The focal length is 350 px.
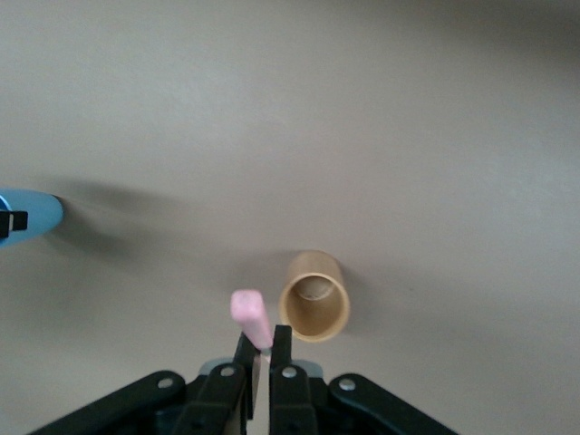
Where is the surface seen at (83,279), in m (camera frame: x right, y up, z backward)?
(-0.329, -0.096, -0.549)

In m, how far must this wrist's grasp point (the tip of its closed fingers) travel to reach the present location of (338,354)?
0.41

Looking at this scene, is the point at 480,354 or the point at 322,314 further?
the point at 480,354

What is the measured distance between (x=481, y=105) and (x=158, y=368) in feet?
2.06

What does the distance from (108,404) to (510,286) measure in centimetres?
55.7

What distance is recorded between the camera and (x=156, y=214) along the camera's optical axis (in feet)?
1.73

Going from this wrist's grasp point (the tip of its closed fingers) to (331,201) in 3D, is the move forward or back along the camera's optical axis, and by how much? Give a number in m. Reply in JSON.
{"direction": "forward", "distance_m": 0.346}

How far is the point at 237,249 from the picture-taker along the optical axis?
1.731 feet

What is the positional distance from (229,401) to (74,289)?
0.56 meters

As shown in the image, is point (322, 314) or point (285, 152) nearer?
point (322, 314)

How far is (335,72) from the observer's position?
0.48 meters

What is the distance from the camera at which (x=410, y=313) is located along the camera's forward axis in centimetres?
52.5

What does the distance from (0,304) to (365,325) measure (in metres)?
0.59

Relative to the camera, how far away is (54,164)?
1.729ft

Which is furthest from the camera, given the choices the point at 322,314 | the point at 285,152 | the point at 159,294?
the point at 159,294

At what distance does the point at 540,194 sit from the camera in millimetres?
490

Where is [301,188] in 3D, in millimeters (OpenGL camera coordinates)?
(13, 43, -509)

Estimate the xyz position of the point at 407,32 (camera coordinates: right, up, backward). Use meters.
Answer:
(0.156, 0.253, -0.472)

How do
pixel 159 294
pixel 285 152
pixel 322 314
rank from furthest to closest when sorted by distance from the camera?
pixel 159 294 > pixel 285 152 > pixel 322 314

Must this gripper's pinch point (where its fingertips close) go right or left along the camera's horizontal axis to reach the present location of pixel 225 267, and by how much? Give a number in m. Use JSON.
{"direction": "left", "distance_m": 0.091}

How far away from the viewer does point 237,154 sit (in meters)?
0.51

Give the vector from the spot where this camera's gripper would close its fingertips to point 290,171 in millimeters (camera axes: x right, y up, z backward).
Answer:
(8, 128, -343)

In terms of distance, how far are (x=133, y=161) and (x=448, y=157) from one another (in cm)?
45.6

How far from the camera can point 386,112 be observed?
0.49m

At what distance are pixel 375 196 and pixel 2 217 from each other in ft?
1.56

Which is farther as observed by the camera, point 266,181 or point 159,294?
point 159,294

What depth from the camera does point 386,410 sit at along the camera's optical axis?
0.10 meters
